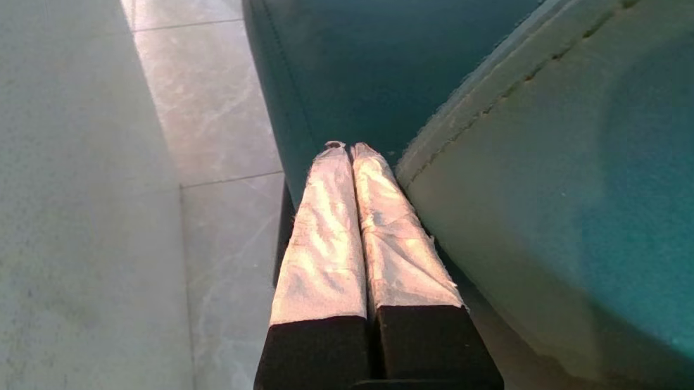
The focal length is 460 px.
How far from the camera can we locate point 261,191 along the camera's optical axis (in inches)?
37.39

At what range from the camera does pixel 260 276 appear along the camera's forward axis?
82.8 centimetres

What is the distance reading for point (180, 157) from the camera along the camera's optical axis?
0.969 meters

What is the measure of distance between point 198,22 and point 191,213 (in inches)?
27.17

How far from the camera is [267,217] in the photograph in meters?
0.909

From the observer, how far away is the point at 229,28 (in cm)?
129.7

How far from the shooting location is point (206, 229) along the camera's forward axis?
87.2 cm

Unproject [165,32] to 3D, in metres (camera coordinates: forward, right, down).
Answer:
(1.248, -0.517, -0.462)

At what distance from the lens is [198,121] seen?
1.047 meters

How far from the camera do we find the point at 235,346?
29.35 inches

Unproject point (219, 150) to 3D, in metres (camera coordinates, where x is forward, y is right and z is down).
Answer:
(1.003, -0.288, -0.100)

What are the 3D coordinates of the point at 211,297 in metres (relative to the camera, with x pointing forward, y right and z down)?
(0.790, -0.240, 0.180)

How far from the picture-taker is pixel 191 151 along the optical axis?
98.8cm

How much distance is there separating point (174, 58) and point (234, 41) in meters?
0.176

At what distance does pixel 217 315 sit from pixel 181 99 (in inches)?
22.47

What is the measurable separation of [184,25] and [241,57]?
0.742 feet
